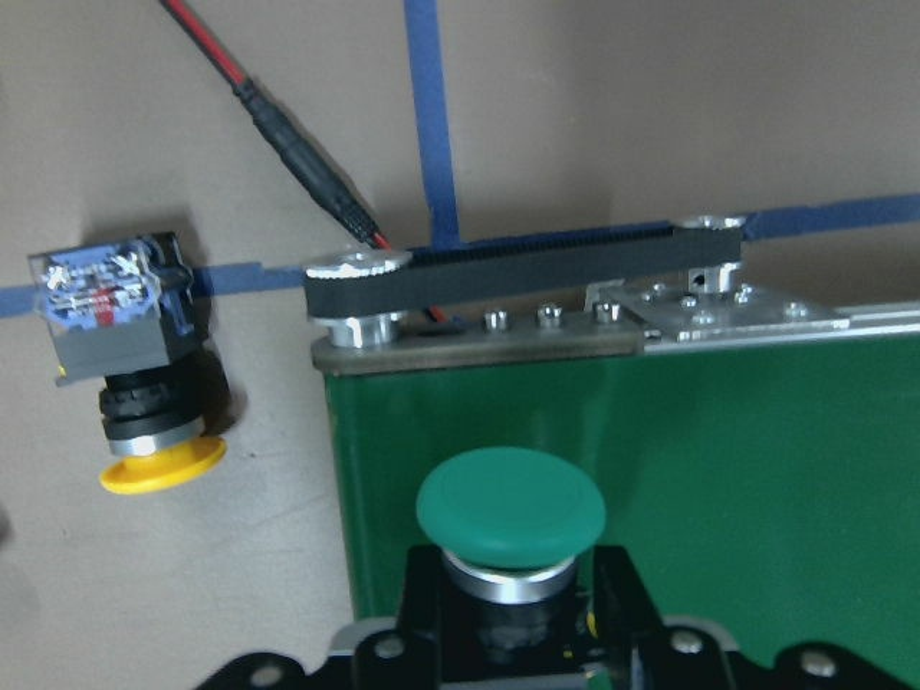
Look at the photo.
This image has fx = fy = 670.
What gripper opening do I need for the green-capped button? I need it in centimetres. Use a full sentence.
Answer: A grasp on the green-capped button requires a jaw opening of about 3.9cm.
